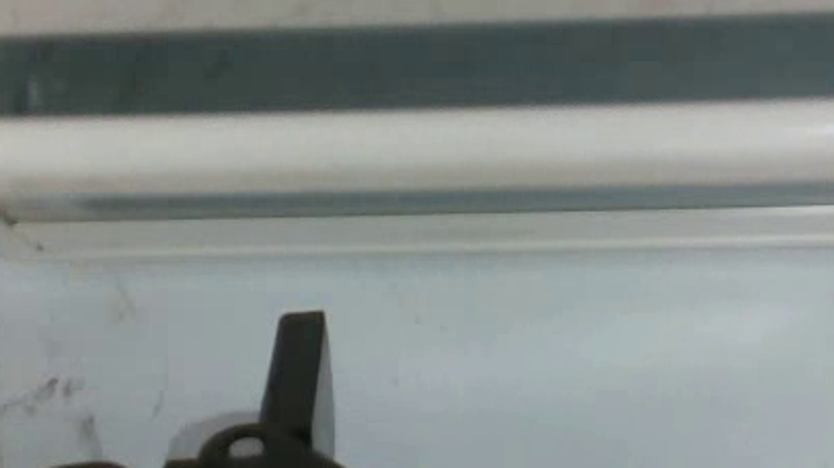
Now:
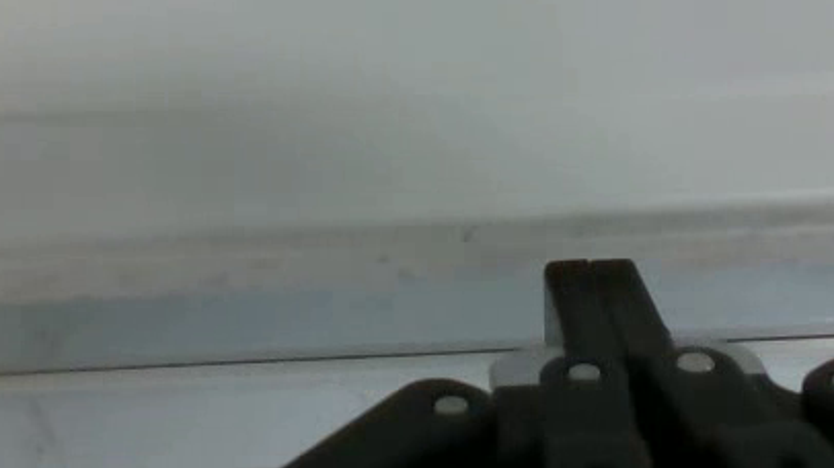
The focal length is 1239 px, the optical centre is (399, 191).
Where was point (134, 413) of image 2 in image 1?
[202, 289]
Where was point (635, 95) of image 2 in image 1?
out of view
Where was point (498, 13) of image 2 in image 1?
out of view
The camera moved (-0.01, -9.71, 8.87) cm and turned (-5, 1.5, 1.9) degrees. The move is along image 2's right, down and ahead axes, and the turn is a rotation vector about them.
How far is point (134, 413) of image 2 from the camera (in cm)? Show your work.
In image 1: (202, 289)
Lens distortion: small
With the camera's turn undone = (202, 289) rotated by (5, -1.5, -1.9) degrees = (171, 188)
Shift in y = 188 - 413 = -225 px
Pixels from centre = 188 - 191 = -3 px
Depth = (focal length × move down - pixels from centre × move ahead) / shift = (1239 × (-9.71) - (-3) × 8.87) / (-225) = (-12030.69 - (-26.61)) / (-225) = -12004.08 / (-225) = 53.4 cm
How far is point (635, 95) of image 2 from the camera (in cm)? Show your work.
In image 1: out of view, so can't triangulate
Depth by eye ≈ 21.5 cm
